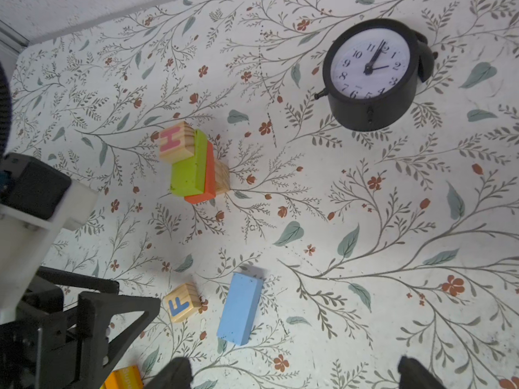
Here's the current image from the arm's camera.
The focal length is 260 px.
If the camera were rotated 180 degrees about its viewing axis, would the tower appear to the left of the gripper?
a) yes
b) no
Answer: b
If the gripper moved sideways into the tower, which side of the gripper, left or right, would lead into the contact, as the camera sees it?
a) right
b) left
Answer: b
